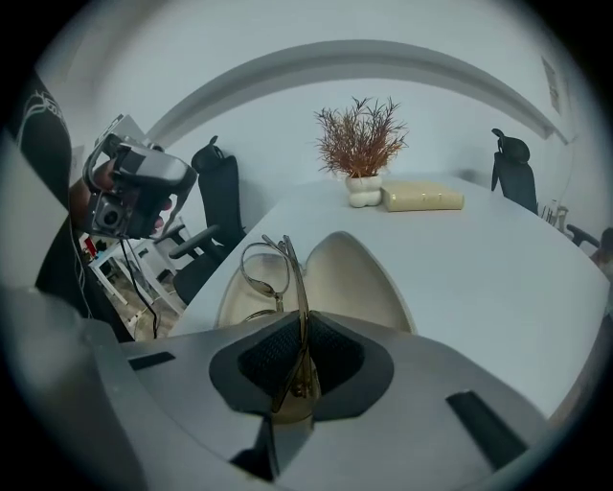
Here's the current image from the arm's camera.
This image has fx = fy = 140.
nearer the camera, the surface at (x=340, y=143) or the surface at (x=422, y=287):
The surface at (x=422, y=287)
nearer the camera, the white vase at (x=364, y=193) or the surface at (x=382, y=227):
The surface at (x=382, y=227)
nearer the camera, the surface at (x=347, y=138) or the surface at (x=208, y=187):
The surface at (x=347, y=138)
nearer the camera, the surface at (x=394, y=237) or the beige box at (x=421, y=197):
The surface at (x=394, y=237)
estimated depth of the surface at (x=299, y=155):
78.2 centimetres
direct distance the white vase at (x=364, y=193)–the beige box at (x=421, y=197):
14.6 centimetres
straight-line distance the surface at (x=340, y=143) to the surface at (x=394, y=237):
26.5 centimetres
